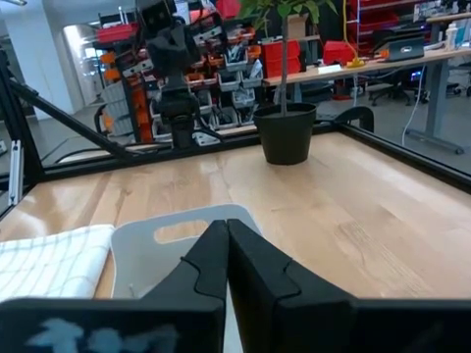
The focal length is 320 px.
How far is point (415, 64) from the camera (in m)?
2.262
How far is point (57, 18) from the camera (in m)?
4.870
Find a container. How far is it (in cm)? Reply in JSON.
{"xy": [285, 131], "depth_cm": 56.7}
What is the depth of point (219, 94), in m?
2.465
